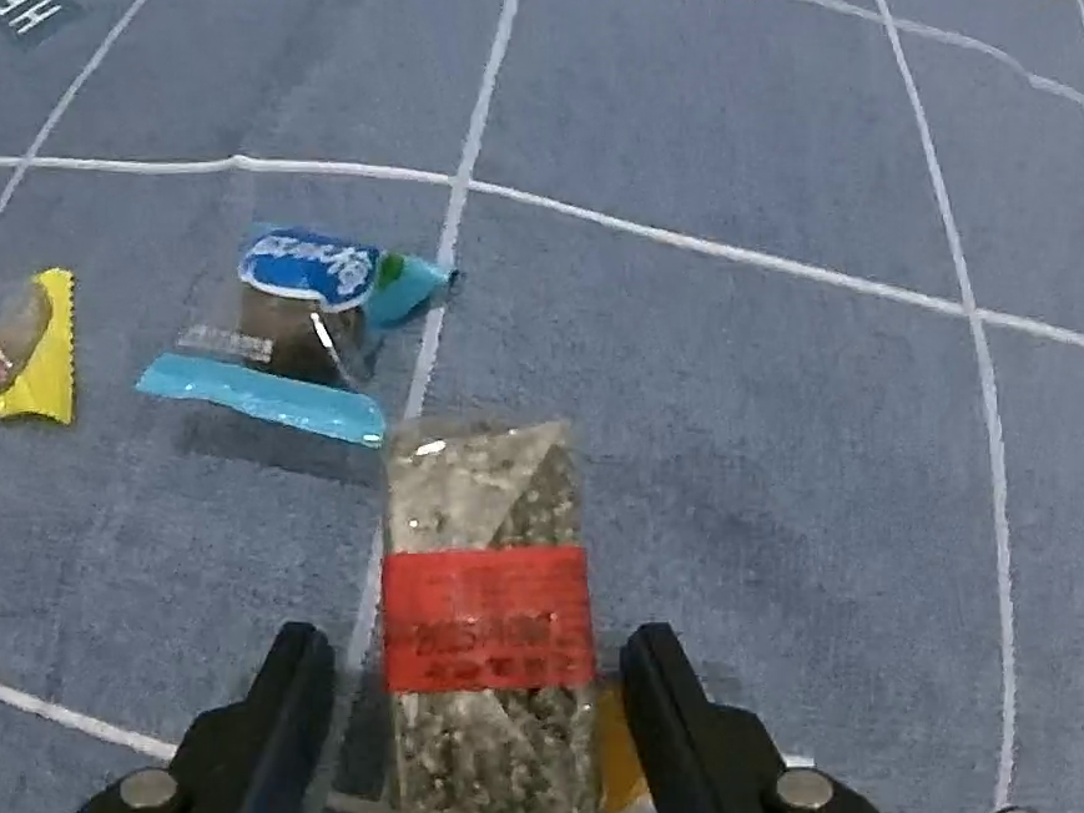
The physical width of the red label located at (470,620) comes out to 2 centimetres.
